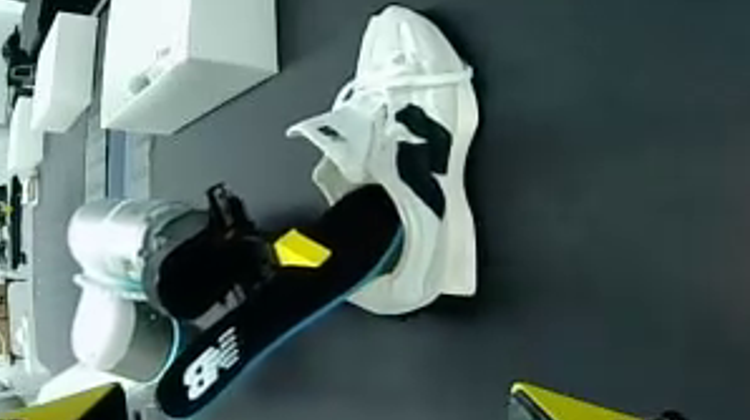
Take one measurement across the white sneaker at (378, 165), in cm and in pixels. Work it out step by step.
Physical size ~ 14.3 cm
Opposite edges: (316, 182), (472, 140)
Size in the image = sqrt((472 - 316)**2 + (182 - 140)**2) = 162 px
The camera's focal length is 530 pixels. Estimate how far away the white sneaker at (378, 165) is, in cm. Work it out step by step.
Distance = focal length * physical size / size in the image = 530 * 14.3 / 162 = 46.8 cm
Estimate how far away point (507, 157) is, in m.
0.44
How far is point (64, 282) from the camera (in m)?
1.74
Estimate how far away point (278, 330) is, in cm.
35.5
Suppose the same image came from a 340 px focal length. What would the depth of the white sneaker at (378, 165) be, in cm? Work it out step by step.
Distance = focal length * physical size / size in the image = 340 * 14.3 / 162 = 30.0 cm
